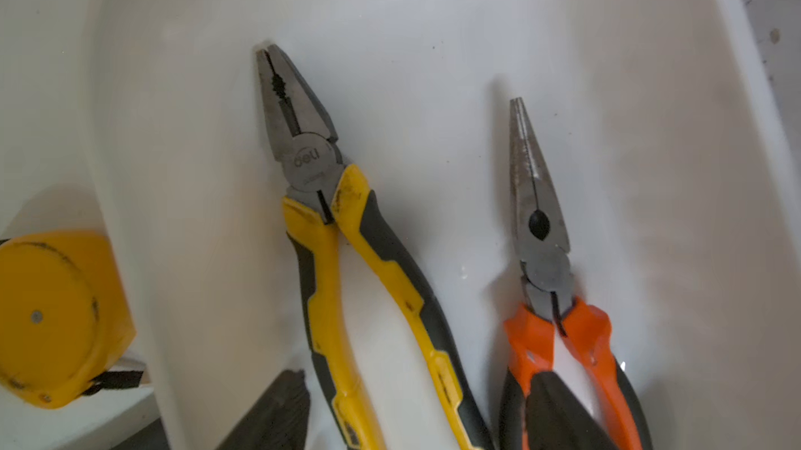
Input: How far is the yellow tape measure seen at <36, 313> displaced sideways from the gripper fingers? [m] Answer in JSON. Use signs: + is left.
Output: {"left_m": 0.147}
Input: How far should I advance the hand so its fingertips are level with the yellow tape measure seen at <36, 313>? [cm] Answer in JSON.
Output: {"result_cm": 4.5}
